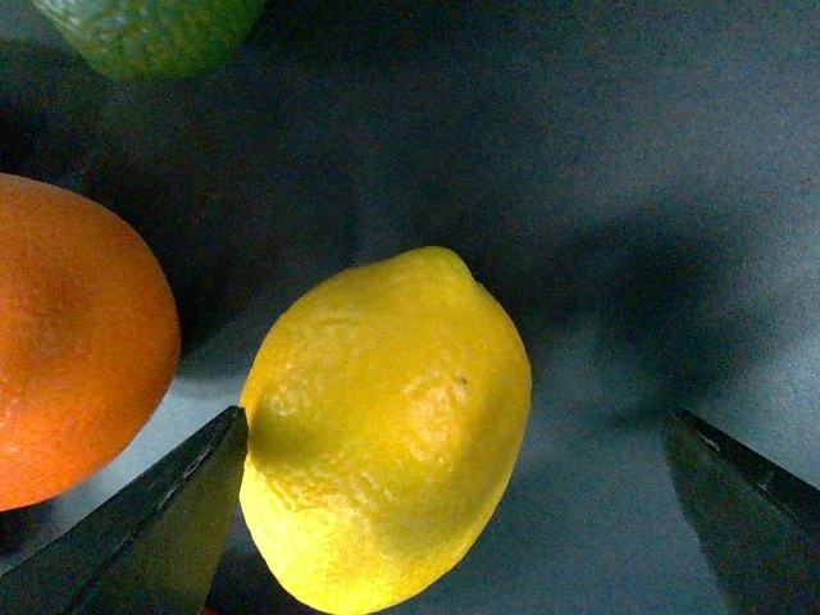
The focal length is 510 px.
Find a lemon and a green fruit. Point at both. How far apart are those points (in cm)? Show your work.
Lemon: at (383, 429), depth ≈ 9.3 cm
Green fruit: at (142, 31), depth ≈ 10.9 cm
Difference across the image ≈ 9.8 cm
Depth difference = 10.9 - 9.3 = 1.6 cm
Straight-line distance = √(difference across the image² + depth difference²) = √(9.8² + 1.6²) = 9.9 cm
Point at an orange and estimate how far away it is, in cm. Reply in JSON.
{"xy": [65, 347], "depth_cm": 12.0}
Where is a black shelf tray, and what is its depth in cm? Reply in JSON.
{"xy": [614, 194], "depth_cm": 12.9}
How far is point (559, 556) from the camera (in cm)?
16.2
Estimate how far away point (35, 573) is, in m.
0.060
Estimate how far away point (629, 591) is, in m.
0.156
